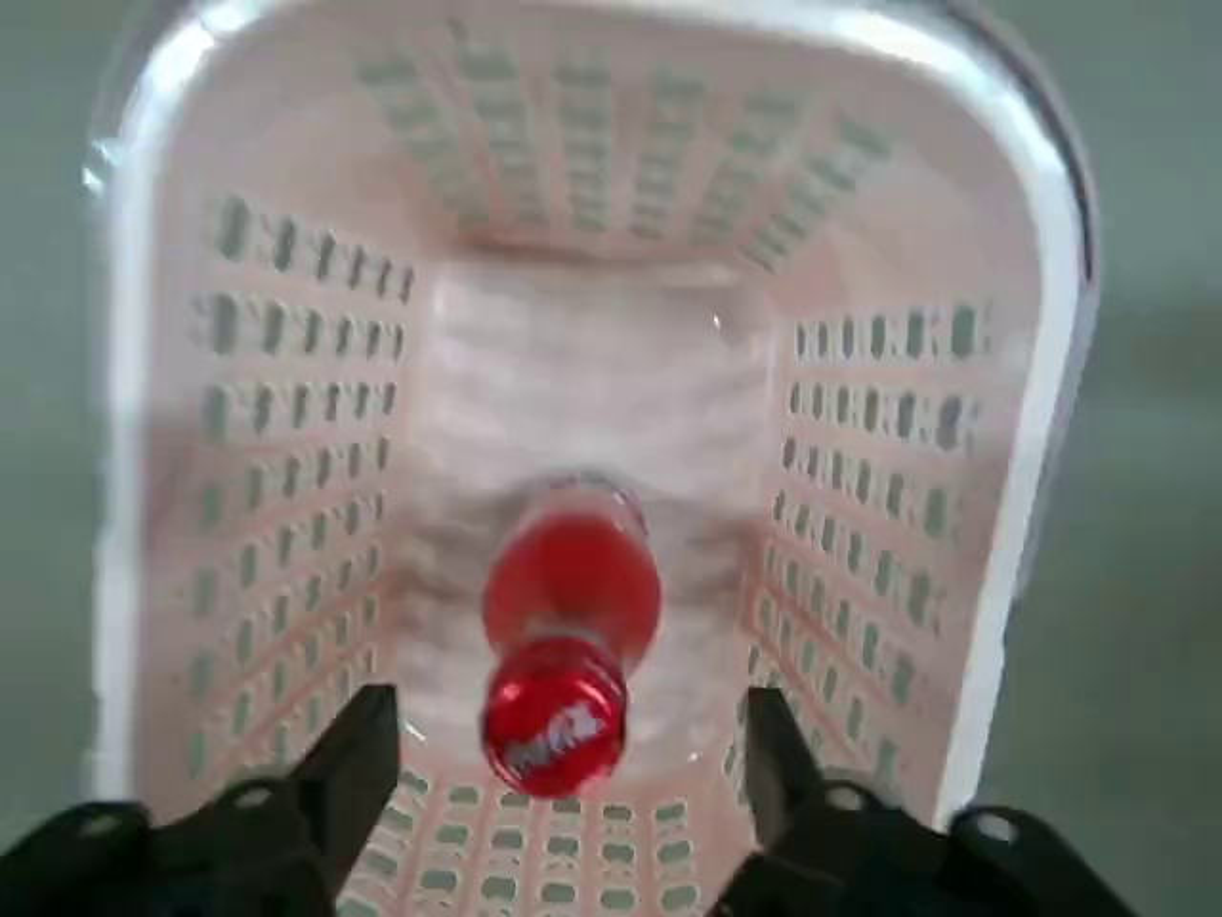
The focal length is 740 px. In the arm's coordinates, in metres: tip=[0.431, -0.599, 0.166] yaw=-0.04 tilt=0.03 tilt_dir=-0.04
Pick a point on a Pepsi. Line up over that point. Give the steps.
Pepsi: at (575, 583)
Going straight down, the gripper lands at: (575, 709)
Gap right in the picture ≈ -0.002 m
Gap up in the picture ≈ 0.018 m
Picture right, in the arm's axes = (cos(yaw), sin(yaw)) = (cos(-0.04), sin(-0.04)) = (0.999, -0.040)
Picture up, in the arm's axes = (-sin(yaw), cos(yaw)) = (0.040, 0.999)
Move = gap right · picture right + gap up · picture up = -0.002 · (0.999, -0.040) + 0.018 · (0.040, 0.999) = (-0.001, 0.018) m
New position = tip + move = (0.431, -0.599) + (-0.001, 0.018) = (0.430, -0.581) m
Length of the move = √((-0.001)² + 0.018²) = 0.018 m
Lined up already (within 0.02 m)? 0.018 < 0.02, so yes
